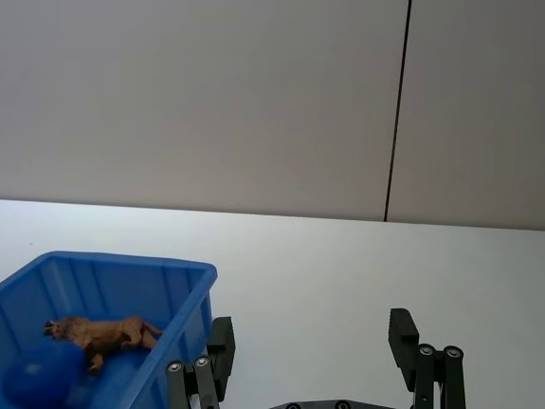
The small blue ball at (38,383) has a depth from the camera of 26 centimeters.
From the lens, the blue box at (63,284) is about 37 centimeters away.
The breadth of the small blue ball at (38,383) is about 4 centimeters.
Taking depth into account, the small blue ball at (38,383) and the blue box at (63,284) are 13 centimeters apart.
